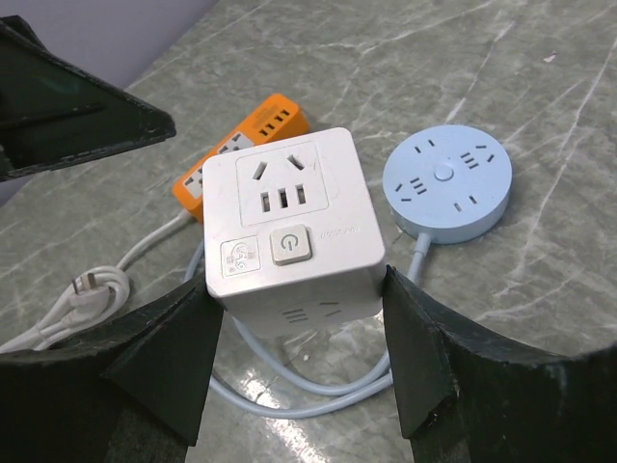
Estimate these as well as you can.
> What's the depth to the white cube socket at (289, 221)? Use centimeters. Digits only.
12.8
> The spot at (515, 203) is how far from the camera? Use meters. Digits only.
0.307
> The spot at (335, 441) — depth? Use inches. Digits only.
10.7
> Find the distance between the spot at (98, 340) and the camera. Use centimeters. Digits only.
7.9
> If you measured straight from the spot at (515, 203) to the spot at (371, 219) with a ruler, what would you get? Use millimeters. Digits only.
233
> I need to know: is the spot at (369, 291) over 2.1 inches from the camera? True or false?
true
